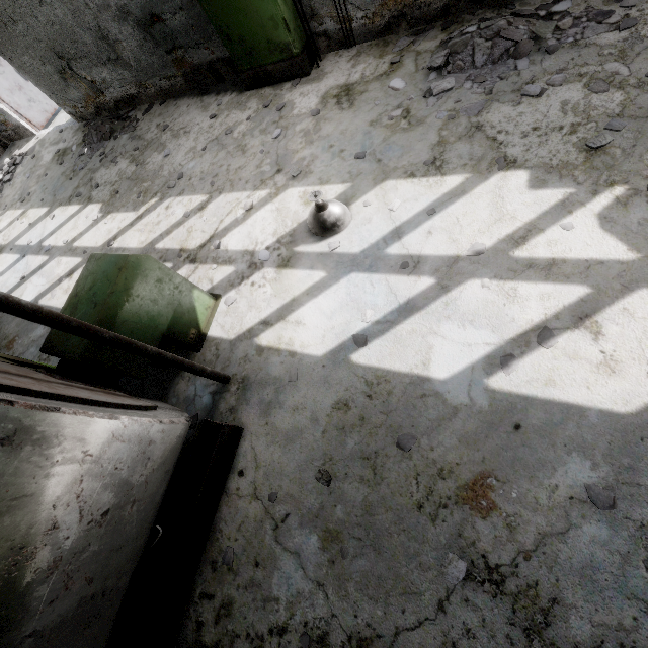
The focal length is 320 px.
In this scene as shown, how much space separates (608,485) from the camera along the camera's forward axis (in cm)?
233

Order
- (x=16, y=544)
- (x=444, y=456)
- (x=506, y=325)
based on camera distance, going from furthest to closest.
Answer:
(x=506, y=325), (x=444, y=456), (x=16, y=544)

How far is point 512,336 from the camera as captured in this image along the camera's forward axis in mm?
2932

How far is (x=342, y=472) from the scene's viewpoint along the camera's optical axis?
3061 mm

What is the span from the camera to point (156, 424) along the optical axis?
2309 mm

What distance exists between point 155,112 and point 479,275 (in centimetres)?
833

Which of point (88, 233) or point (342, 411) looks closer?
point (342, 411)

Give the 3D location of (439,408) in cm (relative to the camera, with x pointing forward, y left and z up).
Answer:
(294, -105, -77)

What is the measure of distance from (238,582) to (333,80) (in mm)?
6973

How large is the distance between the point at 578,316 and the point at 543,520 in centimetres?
167

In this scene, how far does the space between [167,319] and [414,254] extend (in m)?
2.99

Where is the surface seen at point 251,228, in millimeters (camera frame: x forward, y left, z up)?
(4820, 1077, 1423)

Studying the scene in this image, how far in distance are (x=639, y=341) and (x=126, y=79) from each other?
1035cm

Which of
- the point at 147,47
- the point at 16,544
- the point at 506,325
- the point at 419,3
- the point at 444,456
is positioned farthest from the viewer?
the point at 147,47

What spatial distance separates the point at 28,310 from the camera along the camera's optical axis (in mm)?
2137

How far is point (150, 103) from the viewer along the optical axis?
790 centimetres

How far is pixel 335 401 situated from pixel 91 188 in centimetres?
782

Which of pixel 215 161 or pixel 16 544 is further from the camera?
pixel 215 161

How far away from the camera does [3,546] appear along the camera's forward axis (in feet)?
5.12

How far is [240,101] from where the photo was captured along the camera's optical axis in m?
6.30

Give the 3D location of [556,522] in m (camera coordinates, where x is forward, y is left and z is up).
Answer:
(2.37, -1.70, -1.45)

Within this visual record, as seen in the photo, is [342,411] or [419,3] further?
[419,3]

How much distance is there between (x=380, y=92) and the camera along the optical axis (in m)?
4.84
